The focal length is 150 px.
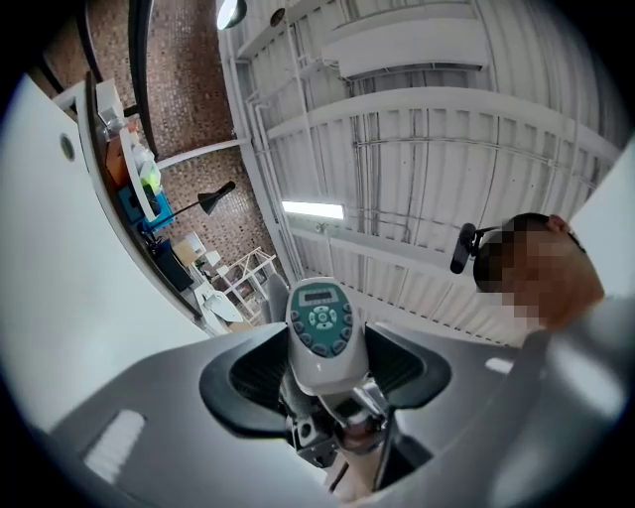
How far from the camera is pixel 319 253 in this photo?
11.728ft

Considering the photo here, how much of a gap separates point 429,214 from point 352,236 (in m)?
1.216

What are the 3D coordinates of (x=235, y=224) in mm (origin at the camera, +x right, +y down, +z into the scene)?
(-1653, -516, 2681)

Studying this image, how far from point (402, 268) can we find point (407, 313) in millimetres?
1155

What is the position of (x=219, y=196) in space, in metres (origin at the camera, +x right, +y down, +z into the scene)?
(-0.541, -0.292, 0.694)

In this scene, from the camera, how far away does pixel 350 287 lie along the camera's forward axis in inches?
140.57

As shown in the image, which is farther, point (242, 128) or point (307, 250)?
point (307, 250)

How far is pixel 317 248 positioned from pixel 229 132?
2994 mm

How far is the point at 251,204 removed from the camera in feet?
9.296

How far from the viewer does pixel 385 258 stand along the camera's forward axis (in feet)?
7.111

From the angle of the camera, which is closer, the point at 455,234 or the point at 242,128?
the point at 455,234

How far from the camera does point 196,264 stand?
5.619ft

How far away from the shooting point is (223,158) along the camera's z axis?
6.989ft

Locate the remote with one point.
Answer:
(321, 333)

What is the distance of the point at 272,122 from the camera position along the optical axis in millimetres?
2168

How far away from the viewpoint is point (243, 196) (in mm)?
2659

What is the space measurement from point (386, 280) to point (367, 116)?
268.5cm

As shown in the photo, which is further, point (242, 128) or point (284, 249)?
point (284, 249)
